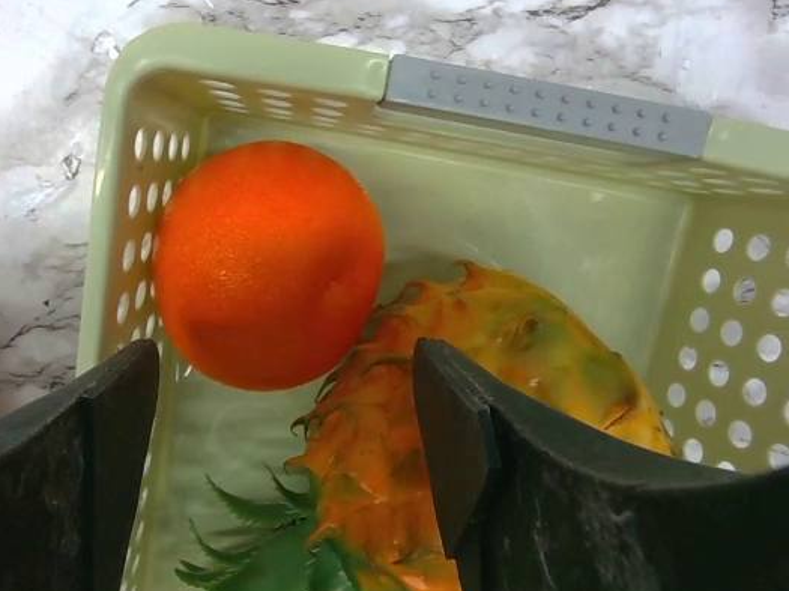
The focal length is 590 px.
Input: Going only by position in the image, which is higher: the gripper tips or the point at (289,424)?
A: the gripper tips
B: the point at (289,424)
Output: A: the gripper tips
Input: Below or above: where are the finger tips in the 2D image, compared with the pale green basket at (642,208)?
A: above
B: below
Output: B: below
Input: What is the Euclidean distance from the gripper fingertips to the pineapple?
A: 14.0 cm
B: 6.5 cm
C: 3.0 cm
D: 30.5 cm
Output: B: 6.5 cm
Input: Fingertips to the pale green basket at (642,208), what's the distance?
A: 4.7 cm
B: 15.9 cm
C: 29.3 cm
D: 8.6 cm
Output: B: 15.9 cm
